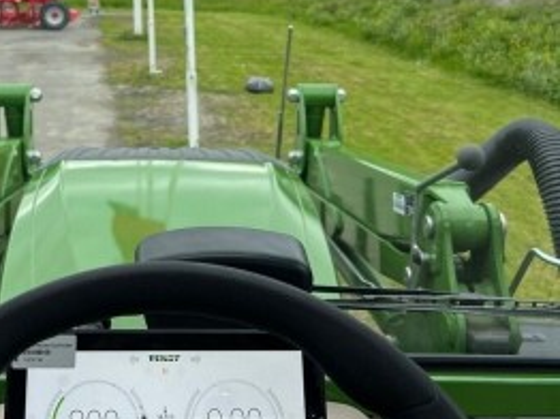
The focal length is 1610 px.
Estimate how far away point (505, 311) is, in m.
3.414
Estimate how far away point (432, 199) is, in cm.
388.6
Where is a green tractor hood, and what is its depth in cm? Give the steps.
Pixel: (148, 206)
Opposite edges: (16, 223), (306, 193)
Size in the image = √((306 - 16)² + (223 - 193)²) = 292 px
Physical size ≈ 73.7 cm
Depth = focal length · physical size / size in the image = 1610 · 73.7 / 292 = 406.4 cm
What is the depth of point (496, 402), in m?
3.376
